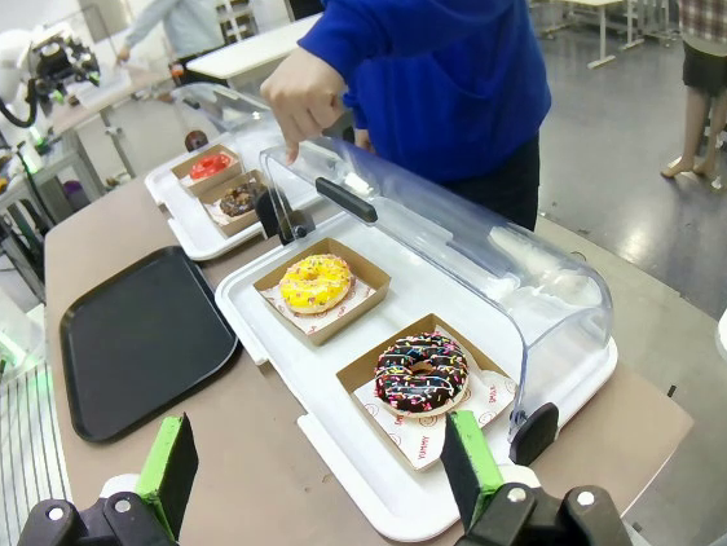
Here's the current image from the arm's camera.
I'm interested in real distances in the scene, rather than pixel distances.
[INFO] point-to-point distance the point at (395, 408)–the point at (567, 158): 2262 mm
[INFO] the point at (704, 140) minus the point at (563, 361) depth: 1543 mm
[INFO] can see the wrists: yep
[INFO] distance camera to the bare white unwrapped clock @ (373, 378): not in view
